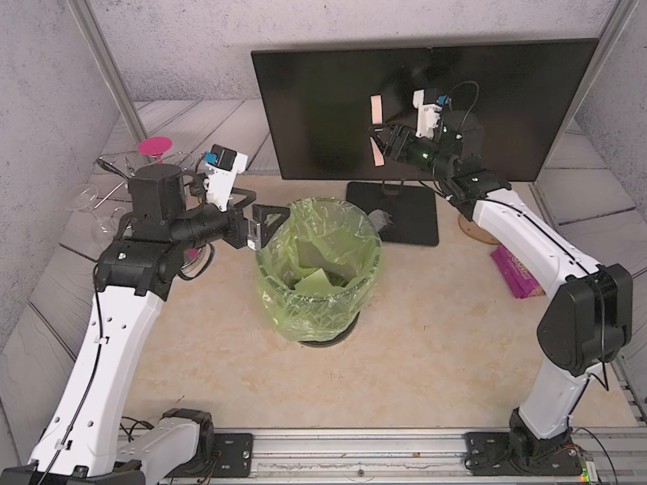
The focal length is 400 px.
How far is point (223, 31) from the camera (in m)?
0.938
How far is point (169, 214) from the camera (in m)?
0.516
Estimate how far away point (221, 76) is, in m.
1.027
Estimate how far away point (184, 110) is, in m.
1.107
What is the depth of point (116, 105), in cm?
104.4
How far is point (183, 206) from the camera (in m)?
0.536
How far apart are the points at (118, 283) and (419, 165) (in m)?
0.517
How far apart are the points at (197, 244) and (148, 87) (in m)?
0.663
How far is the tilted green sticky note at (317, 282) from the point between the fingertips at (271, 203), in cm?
30.6
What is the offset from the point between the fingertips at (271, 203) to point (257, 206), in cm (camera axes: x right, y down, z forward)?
-0.8, 0.4, -9.6
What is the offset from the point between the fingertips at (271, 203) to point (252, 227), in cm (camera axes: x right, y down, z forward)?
-1.7, 3.6, -8.9
